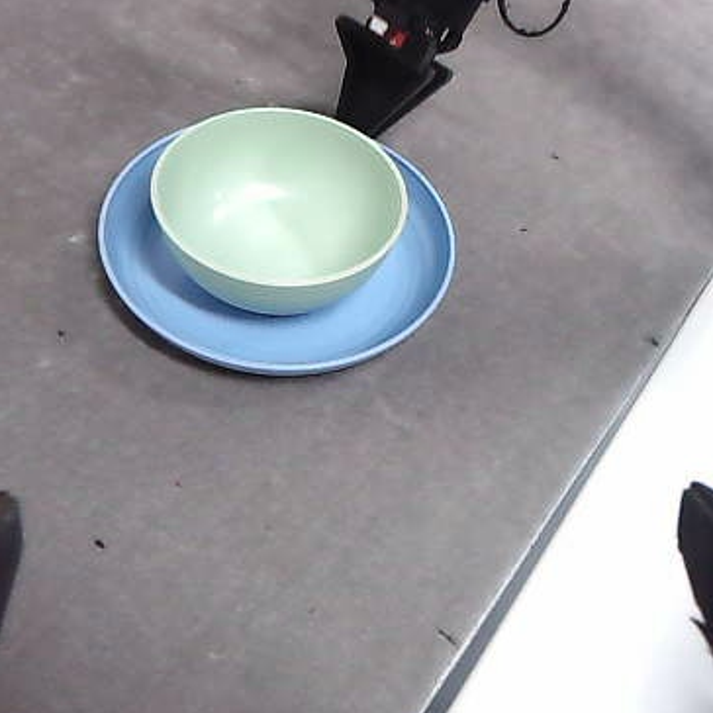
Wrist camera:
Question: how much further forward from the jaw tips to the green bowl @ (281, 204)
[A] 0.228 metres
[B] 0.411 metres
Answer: [B]

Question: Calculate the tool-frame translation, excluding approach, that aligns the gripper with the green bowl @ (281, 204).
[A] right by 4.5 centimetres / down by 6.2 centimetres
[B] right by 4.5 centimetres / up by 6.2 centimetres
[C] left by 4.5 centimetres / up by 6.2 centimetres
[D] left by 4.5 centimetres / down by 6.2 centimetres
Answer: [D]

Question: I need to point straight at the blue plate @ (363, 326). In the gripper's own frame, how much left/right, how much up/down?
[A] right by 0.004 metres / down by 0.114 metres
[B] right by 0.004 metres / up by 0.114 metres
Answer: [A]

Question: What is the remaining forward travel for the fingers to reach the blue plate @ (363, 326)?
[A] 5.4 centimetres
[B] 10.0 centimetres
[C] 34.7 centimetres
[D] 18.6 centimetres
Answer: [C]

